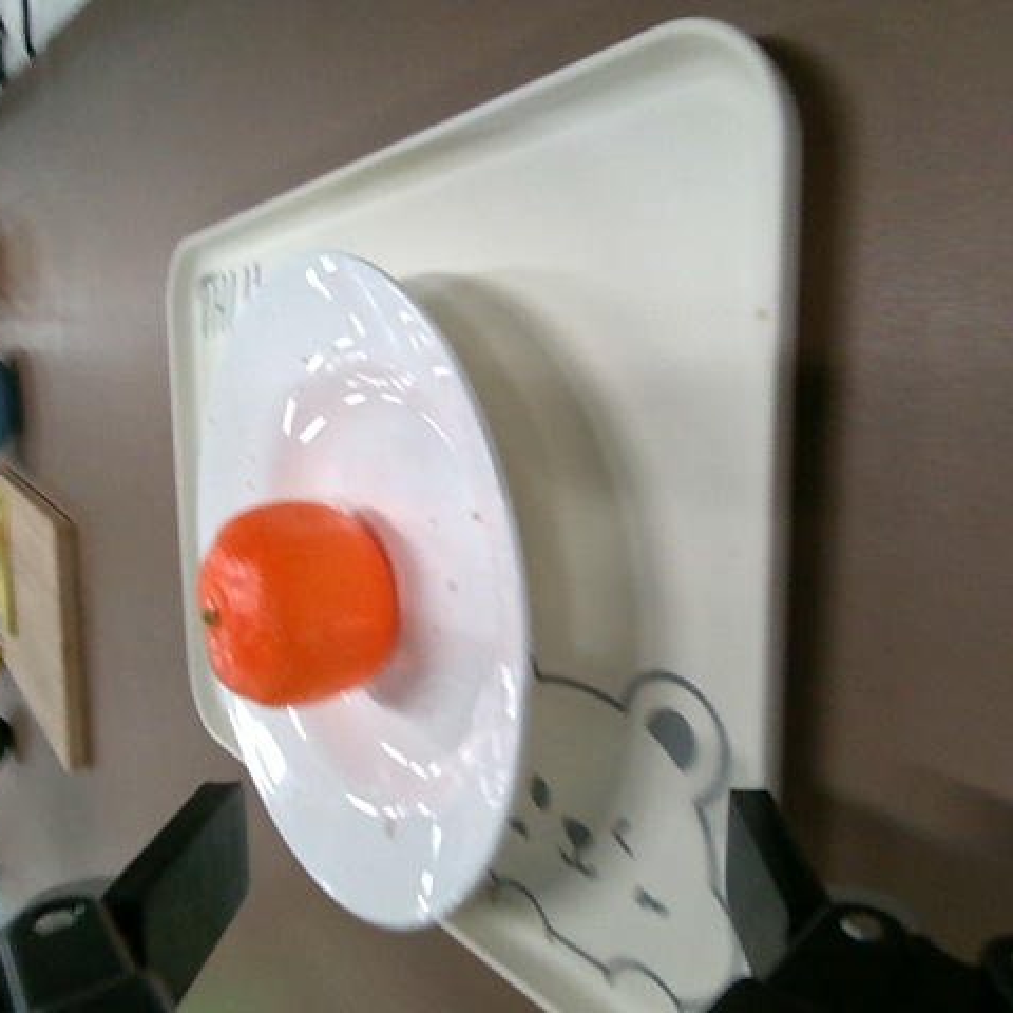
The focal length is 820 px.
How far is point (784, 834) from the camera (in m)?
0.129
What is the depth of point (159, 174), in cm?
48.0
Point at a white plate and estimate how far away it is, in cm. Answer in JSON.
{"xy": [342, 406], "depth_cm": 29.5}
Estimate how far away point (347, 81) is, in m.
0.314
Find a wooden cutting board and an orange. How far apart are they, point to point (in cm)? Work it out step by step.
Wooden cutting board: pixel (32, 537), depth ≈ 78.3 cm
Orange: pixel (296, 596), depth ≈ 26.9 cm
Gap in the image plane ≈ 41.5 cm
Depth gap = 78.3 - 26.9 = 51.4 cm
Distance = sqrt(gap in the image plane^2 + depth gap^2) = sqrt(41.5^2 + 51.4^2) = 66.1 cm
